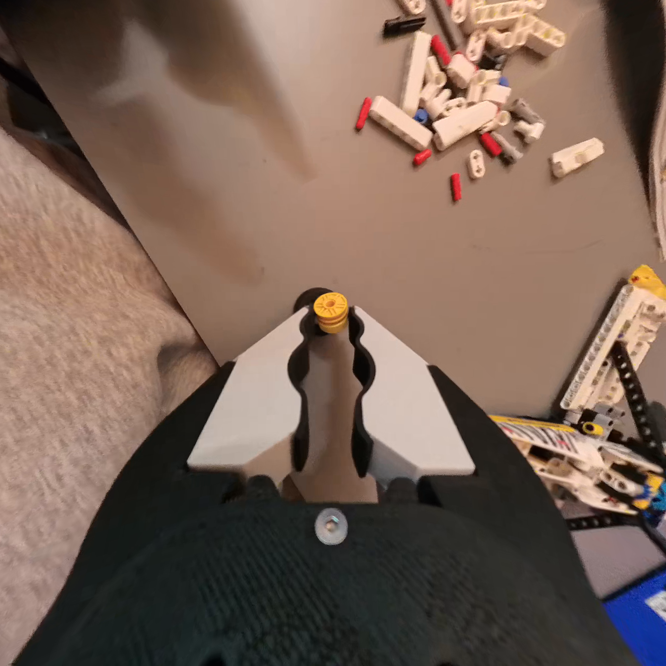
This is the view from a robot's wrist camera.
What distance is pixel <326, 365> from the camera at (m)?
0.191 meters
Which is nearer to the camera, would you say: pixel <74, 414> or pixel <278, 38>?
pixel <74, 414>
What distance separates pixel <403, 28> from the camera (m)?
0.152 meters
Depth estimate for pixel <144, 322>, please. Report lengths in m.
0.147 meters
